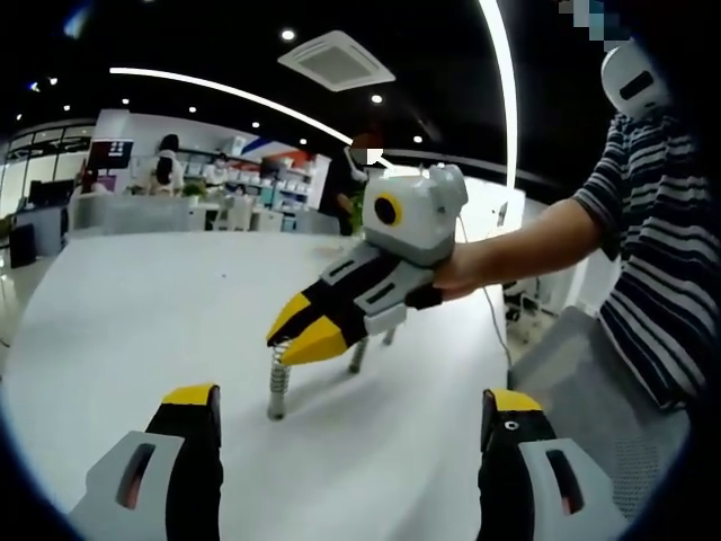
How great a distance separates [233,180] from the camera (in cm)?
369.6

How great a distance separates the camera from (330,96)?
9.958 feet

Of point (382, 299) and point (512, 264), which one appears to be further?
point (512, 264)

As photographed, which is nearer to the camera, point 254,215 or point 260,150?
point 254,215

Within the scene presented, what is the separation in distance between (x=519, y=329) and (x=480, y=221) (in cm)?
229.3

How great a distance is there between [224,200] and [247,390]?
2798 millimetres

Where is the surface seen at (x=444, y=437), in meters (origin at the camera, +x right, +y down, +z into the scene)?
(0.093, 0.166, 0.197)

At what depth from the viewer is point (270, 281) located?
1.758ft

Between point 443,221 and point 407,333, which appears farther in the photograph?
point 407,333

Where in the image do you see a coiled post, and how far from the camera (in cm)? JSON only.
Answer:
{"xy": [357, 355], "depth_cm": 28.4}

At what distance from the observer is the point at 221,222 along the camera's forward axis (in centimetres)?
241.9

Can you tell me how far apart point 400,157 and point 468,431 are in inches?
214.13

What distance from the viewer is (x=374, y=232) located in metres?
0.207

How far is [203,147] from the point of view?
11.442 ft

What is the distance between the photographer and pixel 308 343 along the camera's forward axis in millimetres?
159

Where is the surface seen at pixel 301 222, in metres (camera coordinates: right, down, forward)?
(-0.357, -0.369, 1.491)

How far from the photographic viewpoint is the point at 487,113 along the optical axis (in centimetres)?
235.2

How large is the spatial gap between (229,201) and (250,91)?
2.473m
